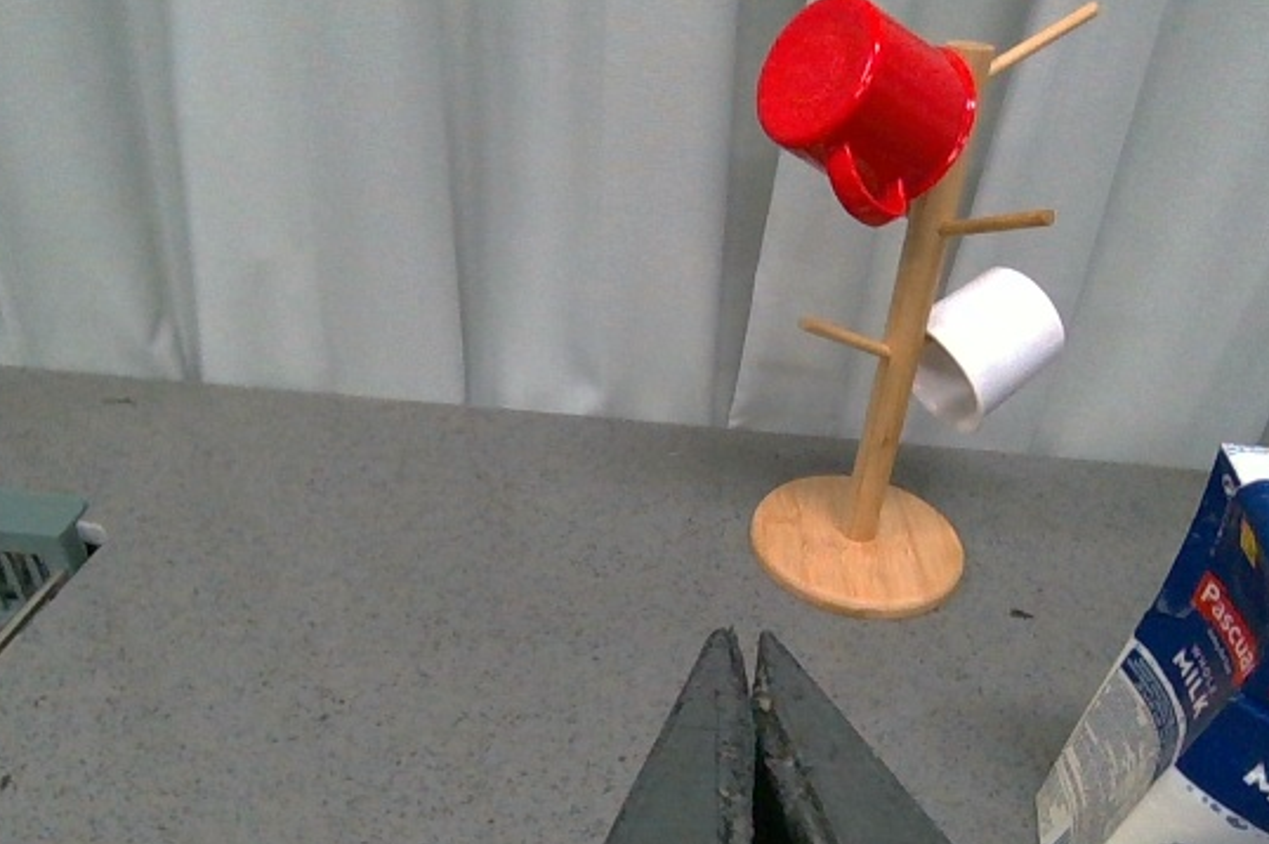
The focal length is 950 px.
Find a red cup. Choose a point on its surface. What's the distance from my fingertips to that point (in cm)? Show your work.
Where the fingertips would meet: at (738, 664), depth ≈ 10.2 cm
Red cup: at (871, 102), depth ≈ 37.8 cm
Forward = object depth - fingertip depth = 37.8 - 10.2 = 27.6 cm
Right of the fingertips ≈ 8.2 cm
Down from the fingertips ≈ -17.6 cm
Straight-line distance = √(forward² + right² + down²) = √(27.6² + 8.2² + (-17.6)²) = 33.7 cm
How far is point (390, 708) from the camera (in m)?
0.458
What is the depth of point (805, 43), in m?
0.396
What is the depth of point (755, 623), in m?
0.526
